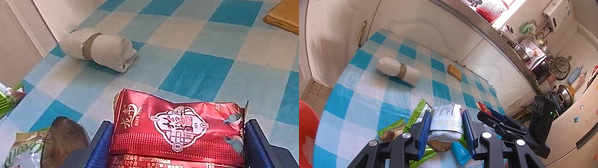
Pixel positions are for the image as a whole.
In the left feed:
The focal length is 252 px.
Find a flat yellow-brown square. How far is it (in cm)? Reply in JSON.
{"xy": [297, 17], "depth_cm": 25.6}
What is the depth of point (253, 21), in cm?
28.0
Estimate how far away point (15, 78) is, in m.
0.696
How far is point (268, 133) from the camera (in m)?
0.176
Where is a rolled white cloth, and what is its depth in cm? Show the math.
Pixel: (103, 45)
Endpoints: (93, 63), (103, 33)
Span in pixels = √((103 − 93)² + (63 − 33)²) = 32 px
Physical span ≈ 3.4 cm
Depth = focal length × physical span / span in pixels = 252 × 3.4 / 32 = 26.8 cm
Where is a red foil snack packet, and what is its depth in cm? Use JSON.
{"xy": [181, 135], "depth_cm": 10.6}
